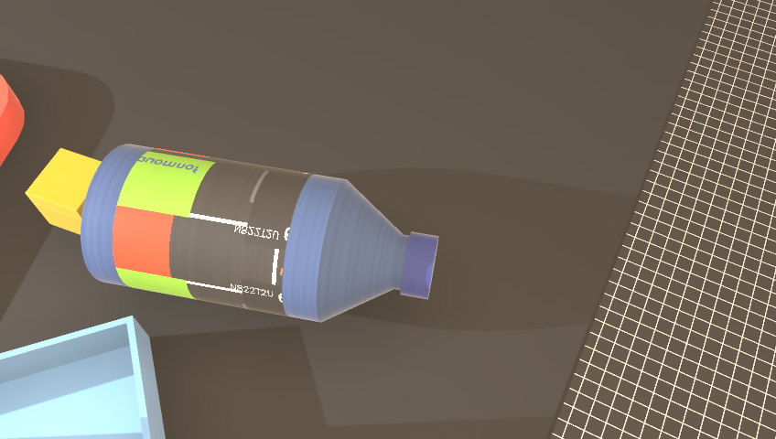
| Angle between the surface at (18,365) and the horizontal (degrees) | 90 |
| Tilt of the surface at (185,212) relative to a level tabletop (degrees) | 18 |
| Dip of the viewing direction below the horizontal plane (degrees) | 58 |
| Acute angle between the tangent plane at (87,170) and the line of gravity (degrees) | 90 |
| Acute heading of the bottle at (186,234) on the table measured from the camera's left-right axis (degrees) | 11 |
